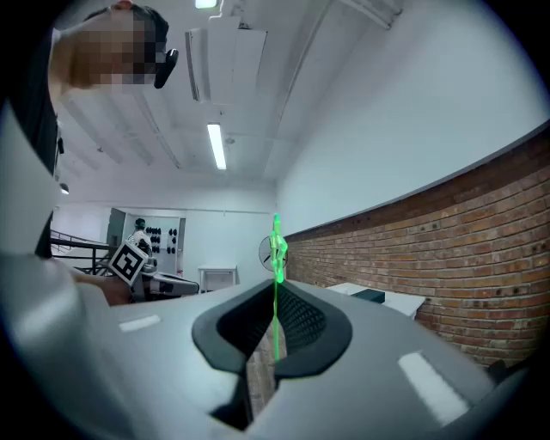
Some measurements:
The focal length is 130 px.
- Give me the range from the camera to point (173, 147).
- 95.5 in.
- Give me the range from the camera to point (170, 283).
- 8.1 in.
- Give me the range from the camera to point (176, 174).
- 125.1 in.
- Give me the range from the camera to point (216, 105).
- 64.5 in.
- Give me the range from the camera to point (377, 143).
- 29.7 in.
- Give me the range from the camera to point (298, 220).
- 87.0 in.
